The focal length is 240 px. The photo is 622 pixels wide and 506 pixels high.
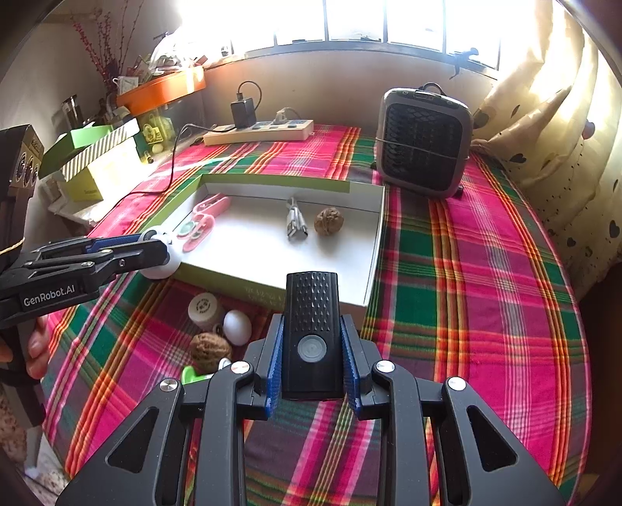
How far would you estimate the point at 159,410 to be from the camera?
50 millimetres

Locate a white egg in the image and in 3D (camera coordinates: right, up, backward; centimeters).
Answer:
(237, 327), at (-4.9, -4.5, -15.4)

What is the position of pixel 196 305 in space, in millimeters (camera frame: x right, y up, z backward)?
(-89, -35, -171)

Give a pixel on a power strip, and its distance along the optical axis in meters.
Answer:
[258,132], 0.437 meters

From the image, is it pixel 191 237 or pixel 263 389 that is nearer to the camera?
pixel 263 389

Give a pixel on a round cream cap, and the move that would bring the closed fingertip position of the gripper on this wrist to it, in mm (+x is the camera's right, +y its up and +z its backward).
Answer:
(202, 308), offset (-83, 0, -40)

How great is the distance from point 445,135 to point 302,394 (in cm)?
27.7

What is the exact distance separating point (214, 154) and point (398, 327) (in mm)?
461

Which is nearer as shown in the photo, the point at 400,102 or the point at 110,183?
the point at 400,102

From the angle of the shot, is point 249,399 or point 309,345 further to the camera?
point 309,345

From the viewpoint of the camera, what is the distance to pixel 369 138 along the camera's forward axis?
0.430 meters

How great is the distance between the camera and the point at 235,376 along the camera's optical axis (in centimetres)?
7.1

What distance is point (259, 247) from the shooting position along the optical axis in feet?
0.760

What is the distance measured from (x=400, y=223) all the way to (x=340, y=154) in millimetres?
197

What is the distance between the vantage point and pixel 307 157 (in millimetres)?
368

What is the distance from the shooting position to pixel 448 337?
15.7cm

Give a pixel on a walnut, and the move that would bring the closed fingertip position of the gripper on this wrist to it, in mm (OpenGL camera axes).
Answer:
[210,350], offset (-66, -21, -9)

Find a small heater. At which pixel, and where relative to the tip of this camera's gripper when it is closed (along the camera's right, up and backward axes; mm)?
(423, 143), offset (131, 172, -102)

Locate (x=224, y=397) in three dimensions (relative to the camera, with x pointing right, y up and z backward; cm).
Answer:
(-2.6, -4.1, -6.1)

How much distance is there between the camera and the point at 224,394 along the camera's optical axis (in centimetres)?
6.3

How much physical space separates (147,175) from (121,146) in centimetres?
11.5

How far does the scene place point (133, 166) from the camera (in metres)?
0.439
